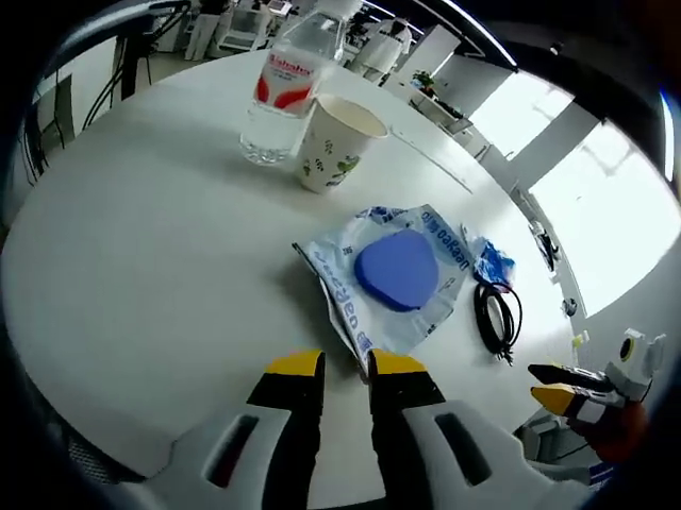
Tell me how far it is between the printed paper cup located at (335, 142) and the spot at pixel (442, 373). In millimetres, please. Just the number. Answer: 223
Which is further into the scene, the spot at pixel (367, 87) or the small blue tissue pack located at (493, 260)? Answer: spot at pixel (367, 87)
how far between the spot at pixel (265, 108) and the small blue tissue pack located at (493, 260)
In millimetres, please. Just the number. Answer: 403
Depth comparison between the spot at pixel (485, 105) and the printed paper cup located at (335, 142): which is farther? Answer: spot at pixel (485, 105)
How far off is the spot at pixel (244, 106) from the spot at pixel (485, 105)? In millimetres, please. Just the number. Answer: 4834
